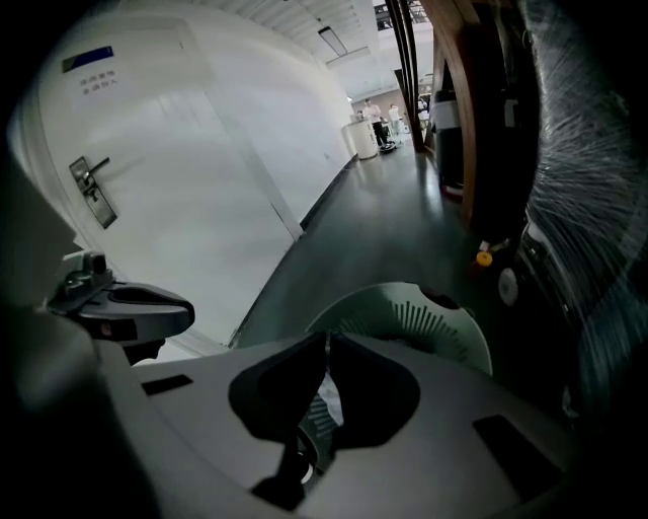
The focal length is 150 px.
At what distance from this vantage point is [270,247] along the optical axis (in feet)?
3.324

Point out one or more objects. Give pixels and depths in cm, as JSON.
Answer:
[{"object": "basket", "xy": [429, 323], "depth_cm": 30.0}]

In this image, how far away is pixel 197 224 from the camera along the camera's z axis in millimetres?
600

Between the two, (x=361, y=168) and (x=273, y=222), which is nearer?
(x=273, y=222)

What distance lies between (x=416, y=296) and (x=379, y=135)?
4.433m

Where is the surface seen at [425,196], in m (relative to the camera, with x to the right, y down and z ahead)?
(0.732, -0.470, 0.999)

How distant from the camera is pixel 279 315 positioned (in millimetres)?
746

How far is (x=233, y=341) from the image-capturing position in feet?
2.373

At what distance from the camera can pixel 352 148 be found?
2.939m

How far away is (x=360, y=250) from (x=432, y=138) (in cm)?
176.1

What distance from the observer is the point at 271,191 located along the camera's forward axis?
3.281 feet

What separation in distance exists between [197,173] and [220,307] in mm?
698

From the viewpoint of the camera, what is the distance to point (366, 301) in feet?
1.080

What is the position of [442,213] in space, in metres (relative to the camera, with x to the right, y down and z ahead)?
(0.703, -0.278, 0.798)

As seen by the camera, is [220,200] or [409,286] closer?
[409,286]

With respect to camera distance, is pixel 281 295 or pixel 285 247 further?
pixel 285 247

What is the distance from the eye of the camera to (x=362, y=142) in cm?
246.1

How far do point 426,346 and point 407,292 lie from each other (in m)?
0.216
